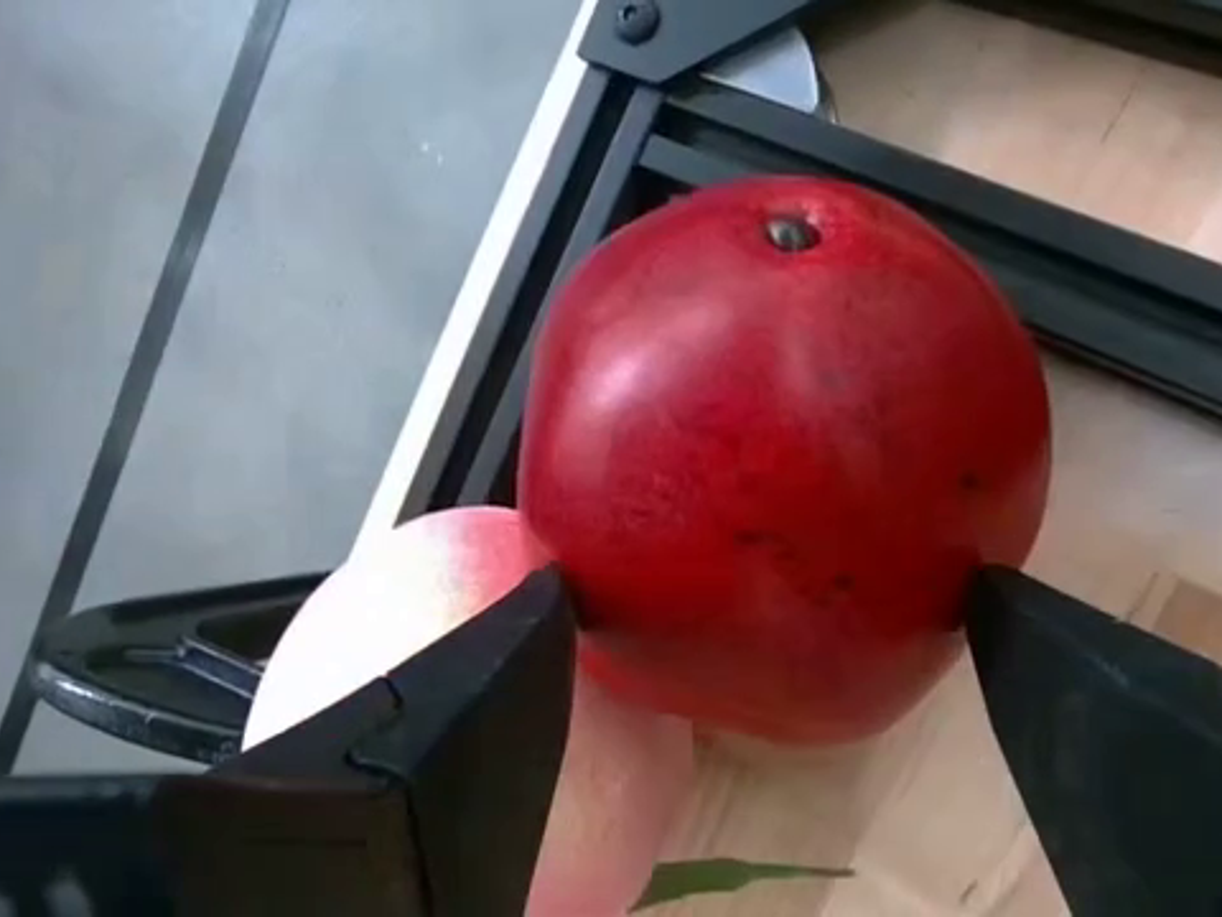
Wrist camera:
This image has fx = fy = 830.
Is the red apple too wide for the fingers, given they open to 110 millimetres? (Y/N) N
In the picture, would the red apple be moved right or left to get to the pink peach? left
